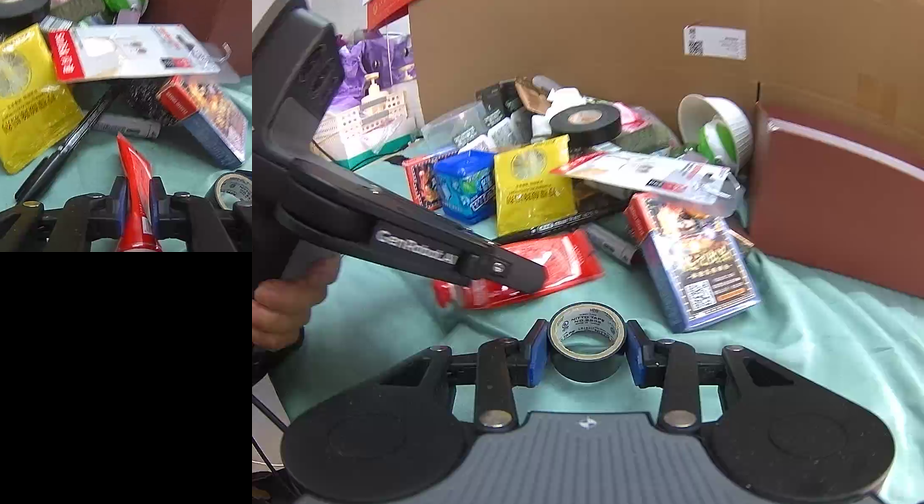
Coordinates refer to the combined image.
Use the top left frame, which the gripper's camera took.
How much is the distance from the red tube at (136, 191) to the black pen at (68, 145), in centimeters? 7.5 centimeters or so.
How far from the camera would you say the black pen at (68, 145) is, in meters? I'd estimate 0.193 meters.
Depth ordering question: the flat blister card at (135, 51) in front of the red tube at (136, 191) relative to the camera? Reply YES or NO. NO
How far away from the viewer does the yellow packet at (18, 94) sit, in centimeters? The yellow packet at (18, 94) sits about 18.2 centimeters away.
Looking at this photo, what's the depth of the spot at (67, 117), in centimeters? 20.9 centimeters from the camera.
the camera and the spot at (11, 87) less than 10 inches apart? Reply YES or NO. YES
